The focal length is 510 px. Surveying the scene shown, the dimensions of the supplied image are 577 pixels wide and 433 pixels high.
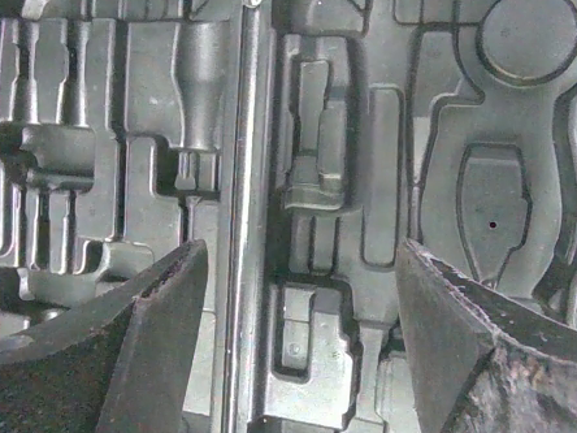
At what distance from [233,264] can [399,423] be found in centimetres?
9.6

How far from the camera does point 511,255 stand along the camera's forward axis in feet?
0.66

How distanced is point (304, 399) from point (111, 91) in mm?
166

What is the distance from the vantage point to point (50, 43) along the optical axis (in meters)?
0.25

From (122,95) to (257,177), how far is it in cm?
8.4

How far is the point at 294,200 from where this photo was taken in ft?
0.72

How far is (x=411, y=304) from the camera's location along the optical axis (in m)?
0.13

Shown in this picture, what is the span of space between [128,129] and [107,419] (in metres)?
0.19

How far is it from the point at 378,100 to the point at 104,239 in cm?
14.5

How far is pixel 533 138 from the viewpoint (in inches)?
7.84

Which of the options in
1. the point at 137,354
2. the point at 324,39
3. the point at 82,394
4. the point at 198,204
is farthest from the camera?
the point at 198,204

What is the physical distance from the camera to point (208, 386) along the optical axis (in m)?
0.25

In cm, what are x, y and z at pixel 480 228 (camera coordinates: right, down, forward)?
(7.6, 0.5, 20.1)

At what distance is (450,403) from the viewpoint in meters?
0.10

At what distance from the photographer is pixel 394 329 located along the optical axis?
0.22 metres

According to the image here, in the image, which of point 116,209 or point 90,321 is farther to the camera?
point 116,209

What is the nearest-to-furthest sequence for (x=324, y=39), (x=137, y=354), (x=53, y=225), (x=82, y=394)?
(x=82, y=394) → (x=137, y=354) → (x=324, y=39) → (x=53, y=225)

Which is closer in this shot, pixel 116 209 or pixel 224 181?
pixel 224 181

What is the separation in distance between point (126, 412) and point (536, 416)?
63mm

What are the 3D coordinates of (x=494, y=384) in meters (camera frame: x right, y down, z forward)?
(0.030, 0.024, 0.073)

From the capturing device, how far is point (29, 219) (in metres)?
0.26

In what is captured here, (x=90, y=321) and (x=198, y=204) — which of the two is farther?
(x=198, y=204)

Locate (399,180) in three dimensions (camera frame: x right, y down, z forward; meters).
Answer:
(0.047, -0.016, 0.215)
